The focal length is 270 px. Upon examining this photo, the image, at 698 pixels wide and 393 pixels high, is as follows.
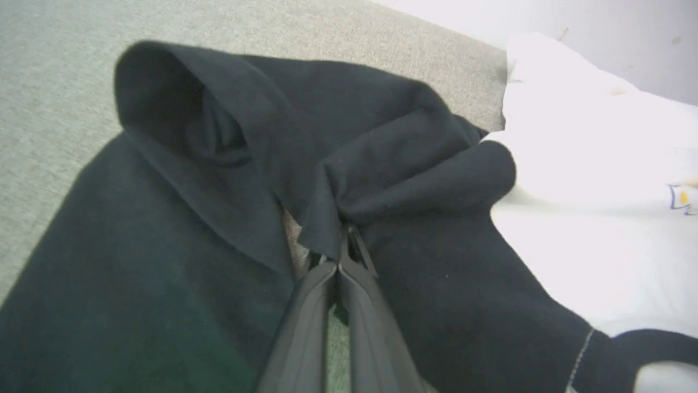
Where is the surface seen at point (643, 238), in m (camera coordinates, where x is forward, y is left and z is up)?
(0.151, -0.175, -0.029)

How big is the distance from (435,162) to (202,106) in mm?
118

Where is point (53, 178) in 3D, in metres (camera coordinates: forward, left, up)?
(0.112, 0.128, 0.005)

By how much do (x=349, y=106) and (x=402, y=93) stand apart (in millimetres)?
30

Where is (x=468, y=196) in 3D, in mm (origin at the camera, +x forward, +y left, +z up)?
(134, -60, -3)

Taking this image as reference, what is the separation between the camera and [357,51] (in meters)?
0.196

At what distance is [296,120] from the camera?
0.137m

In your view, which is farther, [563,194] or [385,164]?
[563,194]

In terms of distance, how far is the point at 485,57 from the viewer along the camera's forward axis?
0.778ft

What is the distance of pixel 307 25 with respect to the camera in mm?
206

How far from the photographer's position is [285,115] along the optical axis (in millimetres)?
131

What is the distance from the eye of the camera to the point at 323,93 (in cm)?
15.1

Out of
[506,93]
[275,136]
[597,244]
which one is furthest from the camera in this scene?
[506,93]

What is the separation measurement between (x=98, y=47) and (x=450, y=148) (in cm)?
21.8

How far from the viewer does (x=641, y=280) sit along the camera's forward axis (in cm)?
13.6

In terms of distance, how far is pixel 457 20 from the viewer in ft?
1.259

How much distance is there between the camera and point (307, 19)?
8.38 inches

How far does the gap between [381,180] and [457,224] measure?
1.76 inches

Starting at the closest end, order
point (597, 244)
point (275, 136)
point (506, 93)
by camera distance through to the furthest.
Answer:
point (275, 136) < point (597, 244) < point (506, 93)

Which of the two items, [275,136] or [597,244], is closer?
[275,136]

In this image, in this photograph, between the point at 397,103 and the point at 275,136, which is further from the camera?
the point at 397,103

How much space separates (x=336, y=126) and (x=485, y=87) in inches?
5.07

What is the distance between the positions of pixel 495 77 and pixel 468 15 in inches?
9.07
